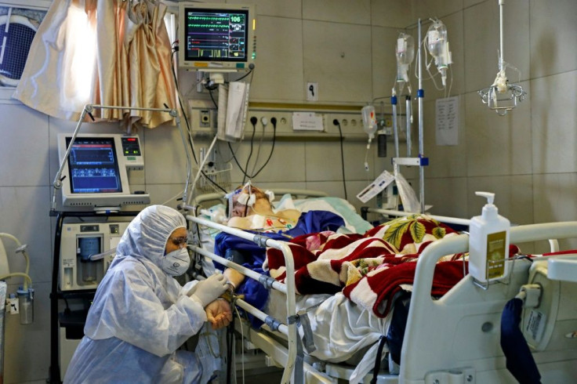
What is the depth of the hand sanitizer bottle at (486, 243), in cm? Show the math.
Edge pixels: (490, 192), (487, 282)
Actual span ≈ 23.1 cm
Span in pixels = √((490 − 487)² + (282 − 192)²) = 90 px
Focal length ≈ 600 px
Depth = focal length × actual span / span in pixels = 600 × 23.1 / 90 = 154.0 cm
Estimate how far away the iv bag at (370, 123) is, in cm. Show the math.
Edge pixels: (367, 105), (371, 138)
Actual span ≈ 23.3 cm
Span in pixels = √((371 − 367)² + (138 − 105)²) = 33 px
Depth = focal length × actual span / span in pixels = 600 × 23.3 / 33 = 423.6 cm
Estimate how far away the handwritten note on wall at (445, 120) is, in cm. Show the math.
Edge pixels: (447, 97), (447, 145)
Actual span ≈ 35.3 cm
Span in pixels = 145 − 97 = 48 px
Depth = focal length × actual span / span in pixels = 600 × 35.3 / 48 = 441.2 cm
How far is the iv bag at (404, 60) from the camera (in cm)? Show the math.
Edge pixels: (404, 32), (404, 82)
Actual span ≈ 31.8 cm
Span in pixels = 82 − 32 = 50 px
Depth = focal length × actual span / span in pixels = 600 × 31.8 / 50 = 381.6 cm
